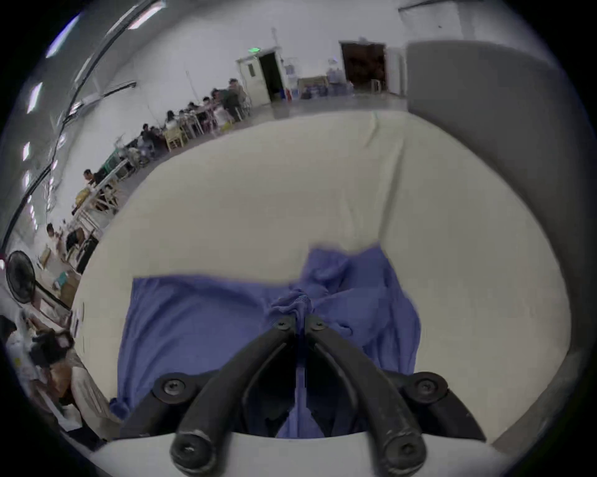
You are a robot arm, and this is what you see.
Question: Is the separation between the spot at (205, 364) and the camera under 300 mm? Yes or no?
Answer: yes

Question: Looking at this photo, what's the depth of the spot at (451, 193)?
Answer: In this image, the depth of the spot at (451, 193) is roughly 311 mm.

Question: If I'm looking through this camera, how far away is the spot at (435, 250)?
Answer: From the viewpoint of this photo, the spot at (435, 250) is 242 mm away.

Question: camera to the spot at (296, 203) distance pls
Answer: Looking through the camera, the spot at (296, 203) is about 384 mm away.

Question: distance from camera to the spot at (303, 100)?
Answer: The spot at (303, 100) sits 4633 mm from the camera.

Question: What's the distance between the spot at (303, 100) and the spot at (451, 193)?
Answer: Straight-line distance, the spot at (303, 100) to the spot at (451, 193): 6193 mm.

